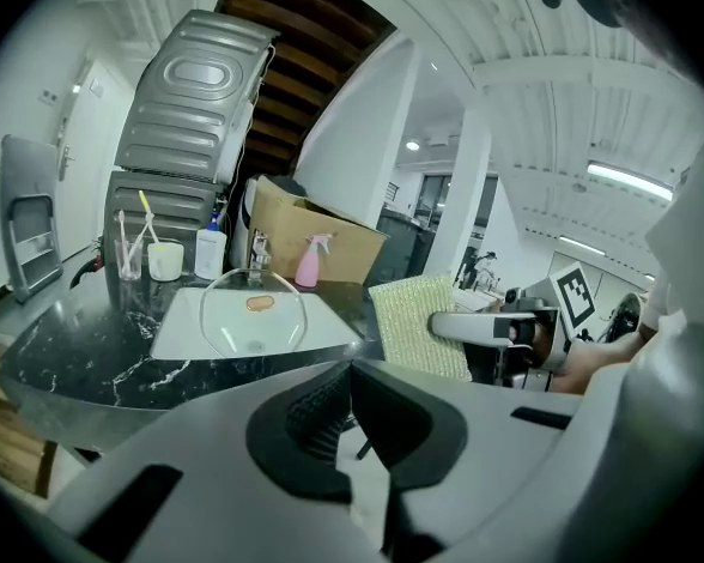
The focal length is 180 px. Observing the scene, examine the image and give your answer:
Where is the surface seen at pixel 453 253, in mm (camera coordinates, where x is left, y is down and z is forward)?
(-878, -239, 1452)

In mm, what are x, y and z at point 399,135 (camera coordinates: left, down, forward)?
(-312, -930, 950)

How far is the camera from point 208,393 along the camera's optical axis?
178 mm

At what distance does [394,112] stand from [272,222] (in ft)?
3.573

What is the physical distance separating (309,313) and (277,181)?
1.241 m

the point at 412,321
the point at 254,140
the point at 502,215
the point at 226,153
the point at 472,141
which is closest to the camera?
the point at 412,321

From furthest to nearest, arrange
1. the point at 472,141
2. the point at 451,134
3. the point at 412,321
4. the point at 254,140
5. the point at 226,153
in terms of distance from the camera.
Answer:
the point at 451,134, the point at 254,140, the point at 472,141, the point at 226,153, the point at 412,321

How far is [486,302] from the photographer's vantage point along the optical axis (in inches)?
81.73

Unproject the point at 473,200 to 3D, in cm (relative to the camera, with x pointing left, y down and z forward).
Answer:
(-105.3, -68.6, 131.8)

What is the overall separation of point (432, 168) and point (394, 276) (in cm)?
529.5

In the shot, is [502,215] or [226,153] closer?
[226,153]

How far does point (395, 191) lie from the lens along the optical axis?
528.6cm

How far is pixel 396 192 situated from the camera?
5323 mm

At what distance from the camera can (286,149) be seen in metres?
1.879

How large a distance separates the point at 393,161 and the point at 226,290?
1147 mm

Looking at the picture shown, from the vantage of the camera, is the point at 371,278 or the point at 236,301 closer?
the point at 236,301

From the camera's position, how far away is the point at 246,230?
4.259 ft

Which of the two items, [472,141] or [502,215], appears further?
[502,215]

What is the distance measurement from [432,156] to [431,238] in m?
4.793

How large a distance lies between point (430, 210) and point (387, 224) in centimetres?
507.2

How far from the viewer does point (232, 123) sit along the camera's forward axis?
0.537 meters

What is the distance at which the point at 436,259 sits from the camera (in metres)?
1.575

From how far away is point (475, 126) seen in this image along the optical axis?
1192mm
